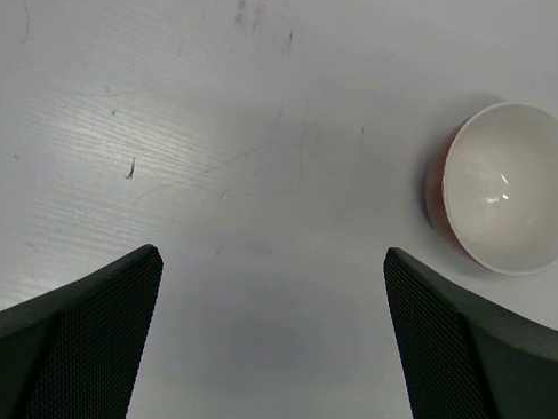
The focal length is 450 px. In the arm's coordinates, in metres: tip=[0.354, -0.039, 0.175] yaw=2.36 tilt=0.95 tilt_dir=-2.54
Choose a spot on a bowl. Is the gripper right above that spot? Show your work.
Bowl: at (508, 181)
Spot straight below the gripper: (221, 236)
Offset right in the picture ~ 0.224 m
Offset up in the picture ~ 0.044 m
Picture right, in the arm's axes = (cos(yaw), sin(yaw)) = (cos(2.36), sin(2.36)) = (-0.710, 0.704)
Picture up, in the arm's axes = (-sin(yaw), cos(yaw)) = (-0.704, -0.710)
Move = offset right * picture right + offset up * picture up = 0.224 * (-0.710, 0.704) + 0.044 * (-0.704, -0.710) = (-0.190, 0.126) m
New position = tip + move = (0.354, -0.039) + (-0.190, 0.126) = (0.164, 0.087) m
Length of the move = sqrt((-0.190)**2 + 0.126**2) = 0.228 m
Lined up (within 0.02 m)? 0.228 >= 0.02, so no
